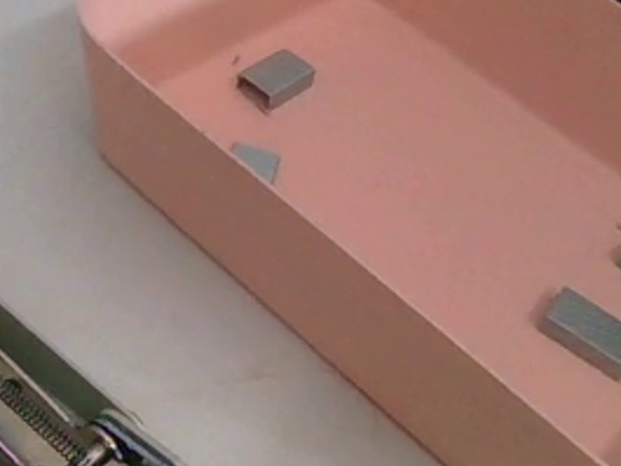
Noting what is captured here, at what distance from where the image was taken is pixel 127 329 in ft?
0.673

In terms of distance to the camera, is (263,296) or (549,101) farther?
(549,101)

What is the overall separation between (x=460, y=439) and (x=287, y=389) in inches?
1.57

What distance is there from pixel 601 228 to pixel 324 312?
0.330 ft

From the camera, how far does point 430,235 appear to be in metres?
0.241

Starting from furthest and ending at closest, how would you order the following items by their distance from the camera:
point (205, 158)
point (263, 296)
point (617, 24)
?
point (617, 24) > point (263, 296) > point (205, 158)

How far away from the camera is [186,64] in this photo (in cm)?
25.6

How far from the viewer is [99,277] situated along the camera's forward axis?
0.696ft

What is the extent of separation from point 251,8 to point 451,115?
67 mm

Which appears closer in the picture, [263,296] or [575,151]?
[263,296]

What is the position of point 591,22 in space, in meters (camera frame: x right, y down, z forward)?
(0.080, -0.060, 0.257)

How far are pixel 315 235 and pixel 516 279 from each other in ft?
0.260

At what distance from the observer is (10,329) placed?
0.170 metres

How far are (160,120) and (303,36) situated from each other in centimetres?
9.5

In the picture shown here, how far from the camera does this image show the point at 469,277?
234 millimetres

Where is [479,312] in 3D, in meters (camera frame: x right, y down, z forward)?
(0.042, 0.020, 0.228)

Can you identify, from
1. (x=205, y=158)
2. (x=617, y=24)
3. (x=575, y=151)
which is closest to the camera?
(x=205, y=158)

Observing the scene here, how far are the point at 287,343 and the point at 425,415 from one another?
38 mm

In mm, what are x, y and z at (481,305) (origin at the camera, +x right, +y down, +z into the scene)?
(43, 18, 229)

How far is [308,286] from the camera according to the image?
0.193 meters

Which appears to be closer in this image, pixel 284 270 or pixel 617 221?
pixel 284 270

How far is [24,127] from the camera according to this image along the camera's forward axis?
235 millimetres

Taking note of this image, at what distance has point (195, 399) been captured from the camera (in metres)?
0.198
